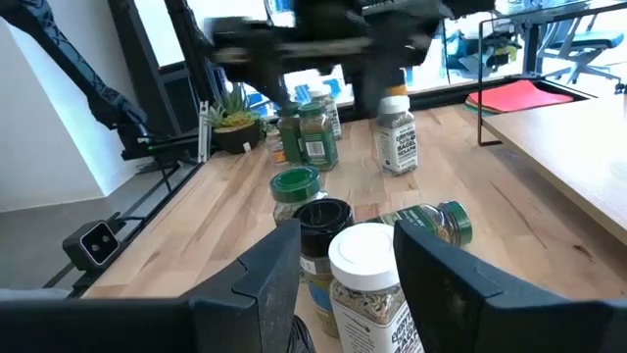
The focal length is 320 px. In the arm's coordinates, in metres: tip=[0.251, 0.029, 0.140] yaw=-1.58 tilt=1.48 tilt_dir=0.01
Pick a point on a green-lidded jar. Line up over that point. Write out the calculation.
Green-lidded jar: pixel (297, 189)
Going straight down, the gripper lands: below the image
Offset right in the image: about -0.039 m
Offset up in the image: about 0.141 m
Image right, in the arm's axes = (cos(yaw), sin(yaw)) = (cos(-1.58), sin(-1.58)) = (-0.009, -1.000)
Image up, in the arm's axes = (-sin(yaw), cos(yaw)) = (1.000, -0.009)
Move = offset right * image right + offset up * image up = -0.039 * (-0.009, -1.000) + 0.141 * (1.000, -0.009) = (0.141, 0.038) m
Goal = tip + move = (0.251, 0.029) + (0.141, 0.038) = (0.392, 0.067) m
Length of the move = sqrt(0.141^2 + 0.038^2) = 0.146 m
Lined up before the move (within 0.02 m)? 0.146 >= 0.02, so no
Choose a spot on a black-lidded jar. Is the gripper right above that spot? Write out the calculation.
Black-lidded jar: pixel (325, 216)
Going straight down, the gripper lands: below the image
Offset right in the image: about -0.017 m
Offset up in the image: about 0.099 m
Image right, in the arm's axes = (cos(yaw), sin(yaw)) = (cos(-1.58), sin(-1.58)) = (-0.009, -1.000)
Image up, in the arm's axes = (-sin(yaw), cos(yaw)) = (1.000, -0.009)
Move = offset right * image right + offset up * image up = -0.017 * (-0.009, -1.000) + 0.099 * (1.000, -0.009) = (0.099, 0.016) m
Goal = tip + move = (0.251, 0.029) + (0.099, 0.016) = (0.350, 0.045) m
Length of the move = sqrt(0.099^2 + 0.016^2) = 0.100 m
Lined up (within 0.02 m)? 0.100 >= 0.02, so no
